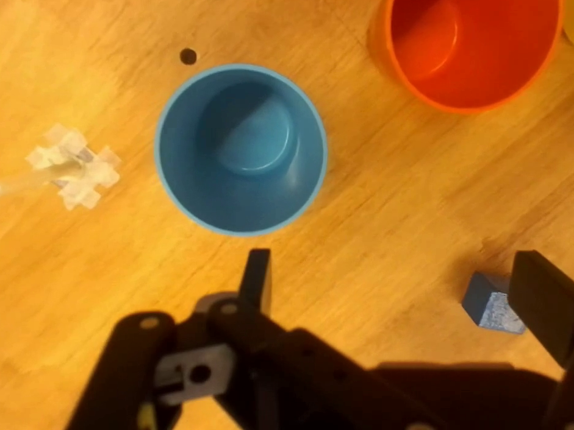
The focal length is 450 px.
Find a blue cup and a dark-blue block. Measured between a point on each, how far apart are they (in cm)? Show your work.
Blue cup: pixel (240, 138), depth ≈ 28.4 cm
Dark-blue block: pixel (484, 303), depth ≈ 30.7 cm
Gap in the image plane ≈ 19.7 cm
Depth gap = 30.7 − 28.4 = 2.3 cm
Total distance = √(gap in the image plane² + depth gap²) = √(19.7² + 2.3²) = 19.8 cm
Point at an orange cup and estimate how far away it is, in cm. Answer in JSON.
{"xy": [462, 44], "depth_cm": 26.9}
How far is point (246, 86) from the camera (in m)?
0.274
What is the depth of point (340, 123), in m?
0.288
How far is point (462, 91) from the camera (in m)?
0.238
